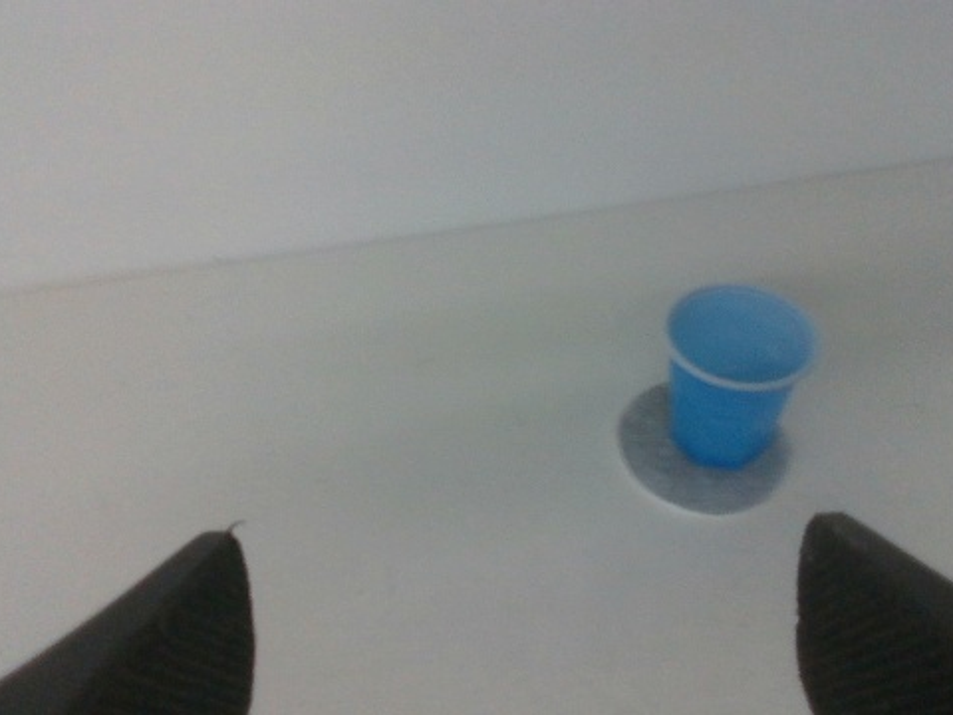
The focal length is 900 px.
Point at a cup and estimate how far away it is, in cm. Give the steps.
Location: (737, 374)
Endpoints: (741, 286), (741, 467)
Span in the image = 467 - 286 = 181 px
True span ≈ 9.1 cm
Depth = focal length × true span / span in the image = 900 × 9.1 / 181 = 45.2 cm
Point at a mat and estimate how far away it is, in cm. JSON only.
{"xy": [703, 489], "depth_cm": 44.7}
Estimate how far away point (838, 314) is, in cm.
53.4
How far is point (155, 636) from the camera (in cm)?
9.0
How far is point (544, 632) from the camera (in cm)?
40.0
